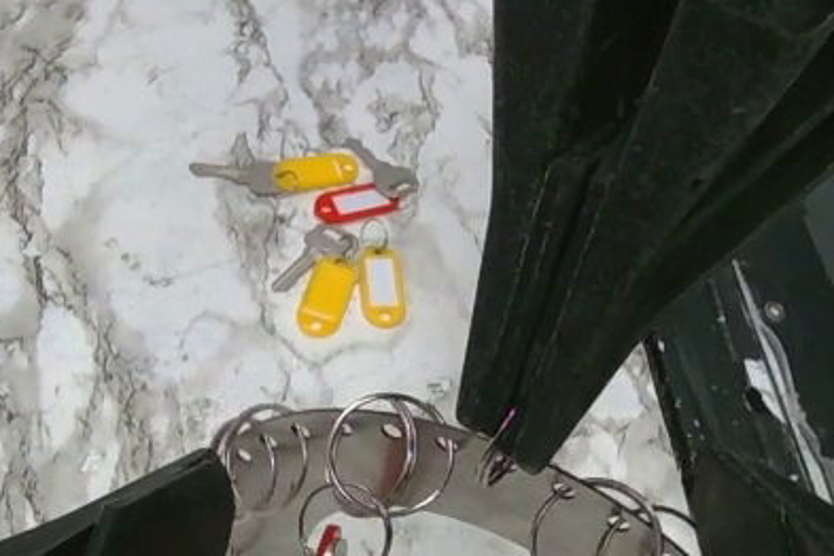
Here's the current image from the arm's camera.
between the red-tagged key at (359,202) and the yellow tag at (321,310), the one farther from the fingertips is the red-tagged key.
Vertical direction of the yellow tag at (321,310) from the yellow-tagged key at (317,170) in the frame: down
From the camera's view, the yellow-tagged key at (317,170) is located, with respect to the hand, on the left.
